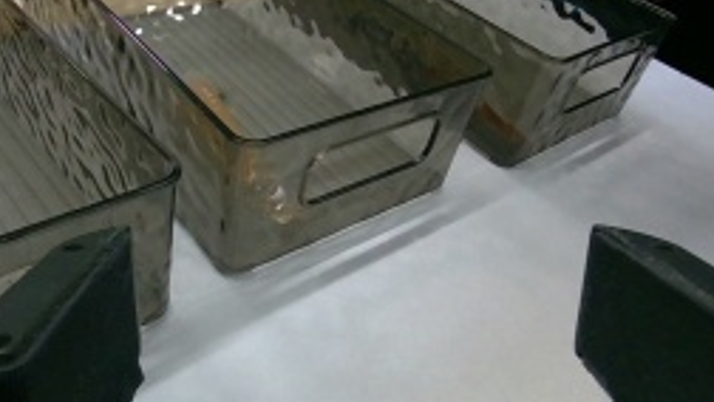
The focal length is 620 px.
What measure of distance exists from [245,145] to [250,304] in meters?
0.077

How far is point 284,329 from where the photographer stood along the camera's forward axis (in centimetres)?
26.0

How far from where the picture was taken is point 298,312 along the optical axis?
26.9 cm

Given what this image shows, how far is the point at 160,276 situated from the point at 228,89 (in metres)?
0.187

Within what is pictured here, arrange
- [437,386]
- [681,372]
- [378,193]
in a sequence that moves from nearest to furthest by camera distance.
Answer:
[681,372], [437,386], [378,193]

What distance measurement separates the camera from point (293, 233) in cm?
28.3

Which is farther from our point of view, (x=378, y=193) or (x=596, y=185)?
(x=596, y=185)

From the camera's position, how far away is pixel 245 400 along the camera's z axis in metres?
0.231

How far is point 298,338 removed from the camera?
25.9cm

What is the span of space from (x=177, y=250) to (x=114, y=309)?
0.204 meters

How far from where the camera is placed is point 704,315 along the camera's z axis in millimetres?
76

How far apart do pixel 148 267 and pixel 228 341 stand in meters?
0.049

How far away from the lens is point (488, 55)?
0.367m

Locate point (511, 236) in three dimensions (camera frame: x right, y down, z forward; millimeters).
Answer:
(83, 20, 341)

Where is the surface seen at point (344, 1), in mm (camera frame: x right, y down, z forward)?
(-8, -121, 376)

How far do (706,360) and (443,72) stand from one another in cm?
27.4

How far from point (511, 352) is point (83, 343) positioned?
236mm

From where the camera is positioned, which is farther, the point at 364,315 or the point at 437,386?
the point at 364,315

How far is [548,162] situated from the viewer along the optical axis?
1.335 ft

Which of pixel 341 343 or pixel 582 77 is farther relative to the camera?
pixel 582 77

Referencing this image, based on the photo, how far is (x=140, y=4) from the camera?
1.447ft

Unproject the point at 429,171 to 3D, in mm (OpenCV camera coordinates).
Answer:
(38, -16, 335)

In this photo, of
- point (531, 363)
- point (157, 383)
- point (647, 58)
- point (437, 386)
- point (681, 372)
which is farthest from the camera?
point (647, 58)
